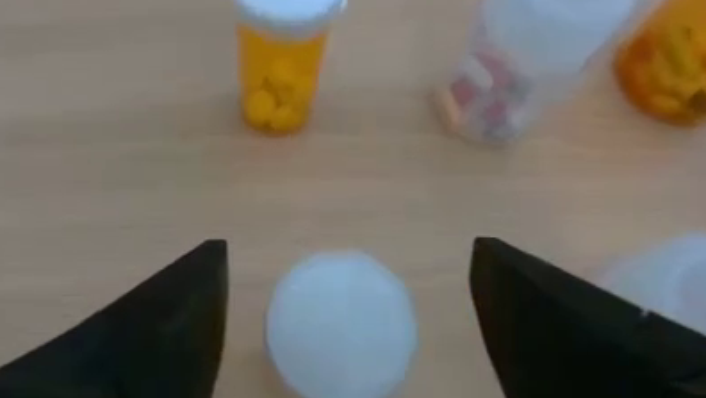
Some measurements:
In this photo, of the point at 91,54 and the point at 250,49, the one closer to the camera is the point at 250,49.
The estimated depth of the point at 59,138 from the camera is 16.5 cm.
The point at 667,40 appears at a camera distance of 18.6 cm.
